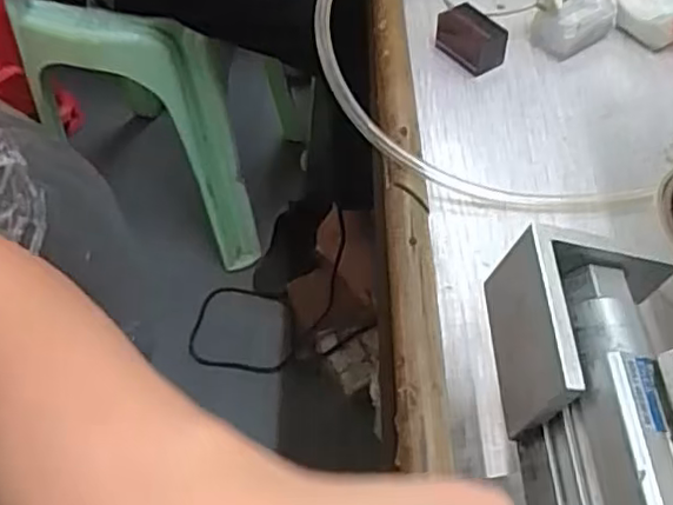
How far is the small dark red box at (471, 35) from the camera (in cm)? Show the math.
Edge pixels: (439, 13), (502, 63)
Physical size ≈ 4.9 cm
Size in the image = √((502 − 439)² + (63 − 13)²) = 80 px
Focal length ≈ 720 px
Distance = focal length × physical size / size in the image = 720 × 4.9 / 80 = 44.1 cm
